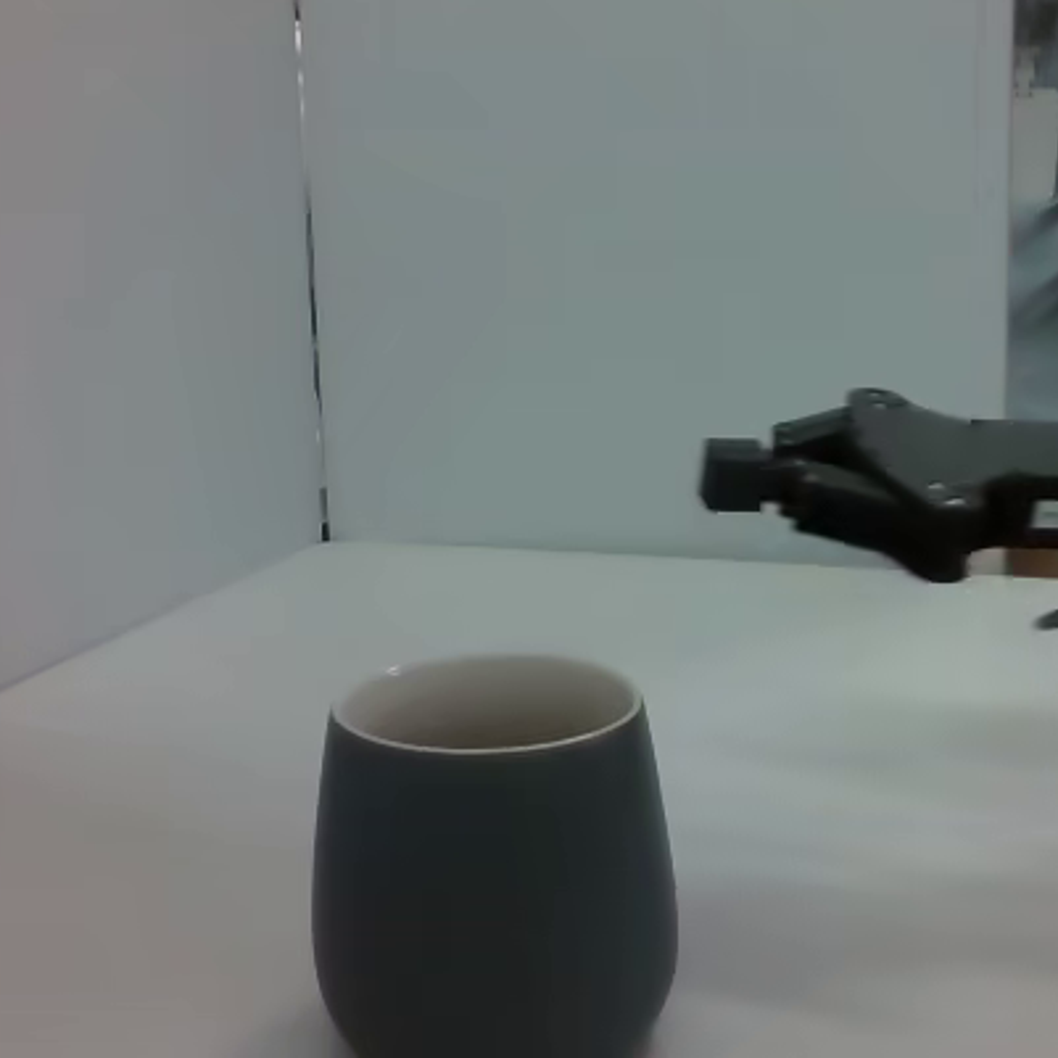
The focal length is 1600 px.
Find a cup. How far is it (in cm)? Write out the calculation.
Position in the image: (494, 885)
Opposite edges: (315, 856), (671, 856)
Span in pixels = 671 - 315 = 356 px
Real span: about 8.8 cm
Distance = focal length * real span / span in pixels = 1600 * 8.8 / 356 = 39.6 cm
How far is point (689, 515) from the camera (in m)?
0.91
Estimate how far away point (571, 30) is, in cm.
86.9
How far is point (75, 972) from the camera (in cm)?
45.7
